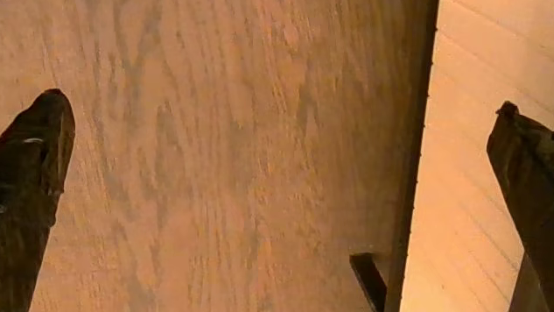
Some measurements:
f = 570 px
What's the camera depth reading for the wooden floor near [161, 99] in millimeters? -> It's 439mm away.
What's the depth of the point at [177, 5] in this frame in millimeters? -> That's 407mm.
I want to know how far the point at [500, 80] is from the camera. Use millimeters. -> It's roughly 280mm from the lens.
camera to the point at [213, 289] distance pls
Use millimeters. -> Around 548mm.
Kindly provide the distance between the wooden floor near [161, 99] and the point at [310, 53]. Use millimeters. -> They're about 123mm apart.
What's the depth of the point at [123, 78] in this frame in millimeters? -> Somewhere near 424mm.
